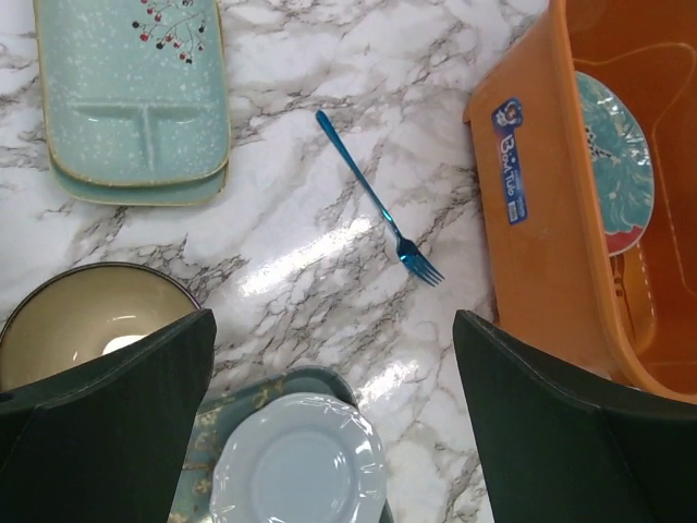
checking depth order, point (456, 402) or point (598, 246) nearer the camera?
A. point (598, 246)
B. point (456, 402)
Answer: A.
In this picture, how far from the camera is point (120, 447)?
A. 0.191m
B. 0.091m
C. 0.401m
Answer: B.
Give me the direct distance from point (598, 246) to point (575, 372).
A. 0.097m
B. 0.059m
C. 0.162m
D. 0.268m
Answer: D.
